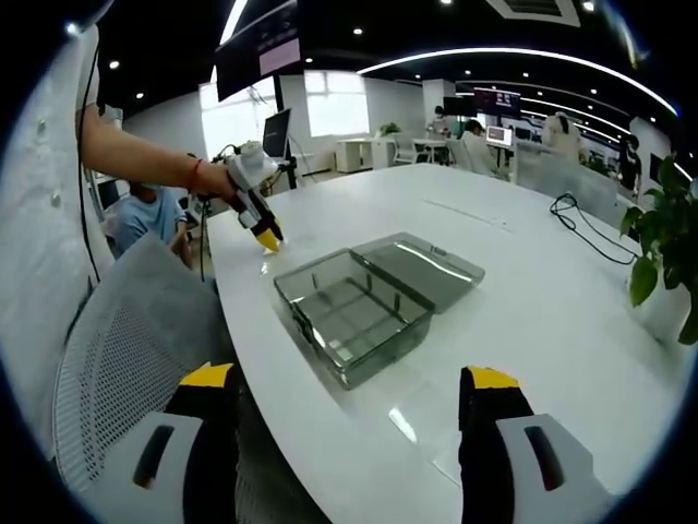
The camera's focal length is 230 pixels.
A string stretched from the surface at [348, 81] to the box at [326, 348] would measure 6.13 metres.
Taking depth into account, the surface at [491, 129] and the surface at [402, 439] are 3.05 metres apart.
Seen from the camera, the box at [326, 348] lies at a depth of 0.19 metres.
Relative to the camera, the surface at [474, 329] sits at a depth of 0.24 metres.
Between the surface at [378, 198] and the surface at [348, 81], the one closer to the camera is the surface at [378, 198].
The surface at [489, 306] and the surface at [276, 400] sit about 0.28 metres from each other.
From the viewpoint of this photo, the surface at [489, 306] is 0.26 metres away.
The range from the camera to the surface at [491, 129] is 2.01 metres.
